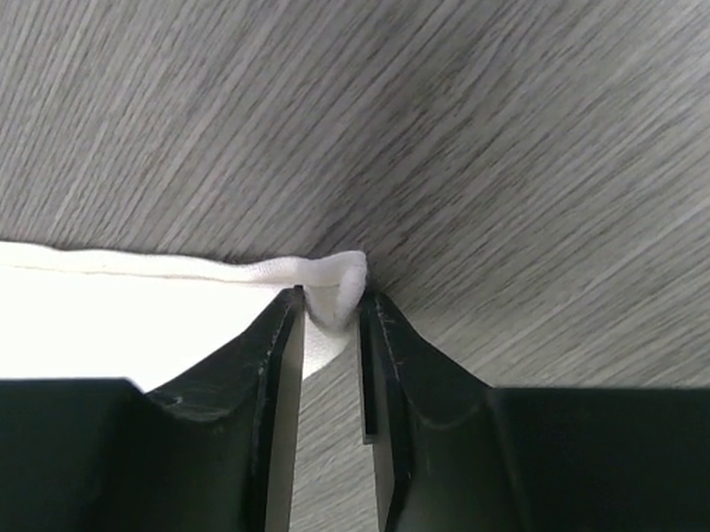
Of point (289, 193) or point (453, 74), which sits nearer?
point (453, 74)

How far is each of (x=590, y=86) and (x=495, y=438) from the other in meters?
0.098

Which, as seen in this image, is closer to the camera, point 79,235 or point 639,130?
point 639,130

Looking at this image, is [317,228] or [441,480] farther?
[317,228]

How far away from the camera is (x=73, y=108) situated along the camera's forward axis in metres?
0.149

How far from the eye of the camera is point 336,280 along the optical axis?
0.489 feet

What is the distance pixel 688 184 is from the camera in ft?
0.380

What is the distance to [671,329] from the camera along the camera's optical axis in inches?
5.20

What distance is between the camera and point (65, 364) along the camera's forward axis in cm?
20.2

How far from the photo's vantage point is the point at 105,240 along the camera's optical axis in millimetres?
168

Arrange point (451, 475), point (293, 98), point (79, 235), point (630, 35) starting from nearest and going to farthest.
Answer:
point (451, 475)
point (630, 35)
point (293, 98)
point (79, 235)

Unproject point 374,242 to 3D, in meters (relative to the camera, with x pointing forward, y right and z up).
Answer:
(0.143, 0.005, 0.006)

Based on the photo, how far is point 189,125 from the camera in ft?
0.464

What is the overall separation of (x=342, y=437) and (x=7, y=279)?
0.128 meters

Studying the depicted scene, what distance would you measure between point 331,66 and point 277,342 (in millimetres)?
64

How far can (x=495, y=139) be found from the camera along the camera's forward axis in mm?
122

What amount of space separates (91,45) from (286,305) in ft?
0.281

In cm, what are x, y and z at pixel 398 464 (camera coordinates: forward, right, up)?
(6.2, 0.5, -2.2)

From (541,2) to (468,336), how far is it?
3.27 inches

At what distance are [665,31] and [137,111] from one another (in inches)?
4.91

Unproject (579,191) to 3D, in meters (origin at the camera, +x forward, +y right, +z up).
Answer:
(0.123, 0.050, 0.017)

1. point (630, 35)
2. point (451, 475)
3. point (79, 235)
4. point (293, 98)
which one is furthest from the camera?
point (79, 235)

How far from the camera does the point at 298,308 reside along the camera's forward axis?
131 mm
